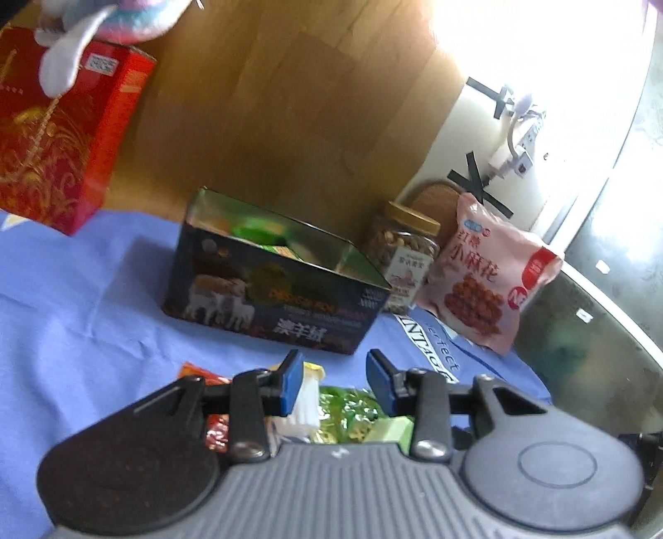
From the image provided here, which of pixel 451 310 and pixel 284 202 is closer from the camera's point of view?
pixel 284 202

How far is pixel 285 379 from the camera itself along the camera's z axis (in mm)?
101

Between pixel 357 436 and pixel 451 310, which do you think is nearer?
pixel 357 436

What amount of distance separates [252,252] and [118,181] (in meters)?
0.266

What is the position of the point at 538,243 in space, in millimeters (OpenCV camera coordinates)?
(366, -77, 479)

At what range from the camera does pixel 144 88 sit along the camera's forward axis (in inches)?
10.73

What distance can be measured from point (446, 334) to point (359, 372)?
0.234m

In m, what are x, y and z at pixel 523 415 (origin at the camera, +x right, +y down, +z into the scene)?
(0.053, 0.037, 0.071)

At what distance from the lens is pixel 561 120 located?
50.8 cm

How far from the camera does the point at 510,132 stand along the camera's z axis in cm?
40.6

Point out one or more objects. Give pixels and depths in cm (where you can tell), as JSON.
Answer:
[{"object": "dark open-topped box", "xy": [274, 287], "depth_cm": 25.1}, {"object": "green wrapped sweets", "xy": [352, 411], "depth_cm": 24.4}, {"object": "plush toy", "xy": [96, 21]}, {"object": "brown board", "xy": [269, 104], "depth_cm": 34.2}, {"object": "red packet", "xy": [215, 426]}, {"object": "red box", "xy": [62, 137]}]

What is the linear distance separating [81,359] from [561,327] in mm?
802

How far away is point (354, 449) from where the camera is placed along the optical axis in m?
0.061

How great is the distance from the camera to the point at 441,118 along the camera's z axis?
16.55 inches

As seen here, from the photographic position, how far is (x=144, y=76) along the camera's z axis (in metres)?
0.232

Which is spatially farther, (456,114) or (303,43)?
(456,114)

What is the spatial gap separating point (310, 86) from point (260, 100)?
0.068 m

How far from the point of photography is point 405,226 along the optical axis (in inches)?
16.85
